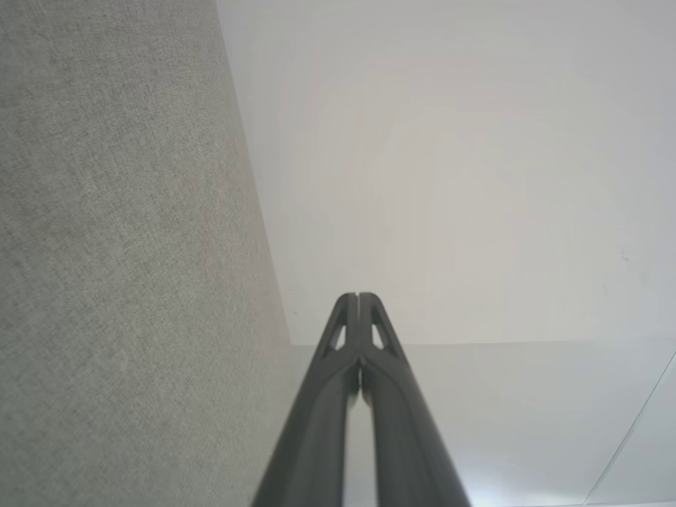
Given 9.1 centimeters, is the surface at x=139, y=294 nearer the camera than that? no
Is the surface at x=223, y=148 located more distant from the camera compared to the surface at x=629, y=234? no
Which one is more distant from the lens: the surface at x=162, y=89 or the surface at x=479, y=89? the surface at x=479, y=89
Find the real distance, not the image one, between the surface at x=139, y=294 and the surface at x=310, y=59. ~37.1 centimeters
